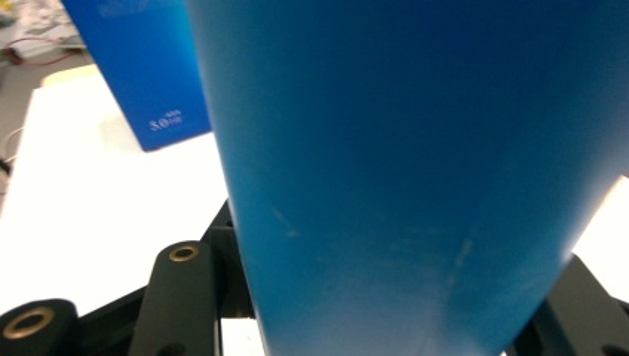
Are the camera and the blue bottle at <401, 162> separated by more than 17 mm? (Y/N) Y.
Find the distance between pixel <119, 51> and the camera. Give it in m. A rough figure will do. That's 0.28 m.
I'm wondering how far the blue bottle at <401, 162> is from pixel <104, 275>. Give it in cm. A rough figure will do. They're about 30 cm apart.
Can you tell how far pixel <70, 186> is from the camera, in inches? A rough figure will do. Estimated at 13 in.
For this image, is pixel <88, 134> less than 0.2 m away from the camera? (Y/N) N.
